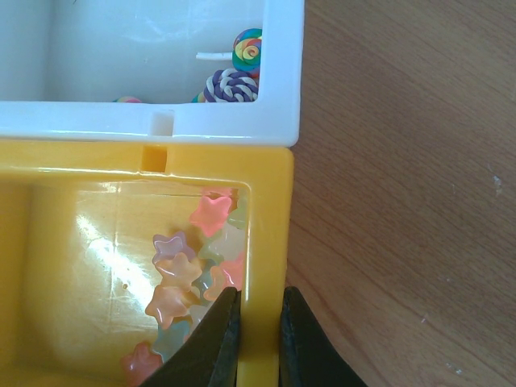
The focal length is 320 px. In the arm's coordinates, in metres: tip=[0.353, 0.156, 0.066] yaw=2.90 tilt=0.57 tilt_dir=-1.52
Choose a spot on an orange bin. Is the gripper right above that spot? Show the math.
Orange bin: pixel (268, 226)
Going straight down, the gripper lands at: (261, 304)
Error right in the image ≈ 0.005 m
Error up in the image ≈ 0.024 m
Image right, in the arm's axes = (cos(yaw), sin(yaw)) = (cos(2.90), sin(2.90)) = (-0.971, 0.239)
Image up, in the arm's axes = (-sin(yaw), cos(yaw)) = (-0.239, -0.971)
Move = error right × image right + error up × image up = 0.005 × (-0.971, 0.239) + 0.024 × (-0.239, -0.971) = (-0.011, -0.022) m
Target = tip + move = (0.353, 0.156) + (-0.011, -0.022) = (0.342, 0.134) m
Distance to move = √((-0.011)² + (-0.022)²) = 0.025 m
Lined up (within 0.02 m)? 0.025 ≥ 0.02, so no
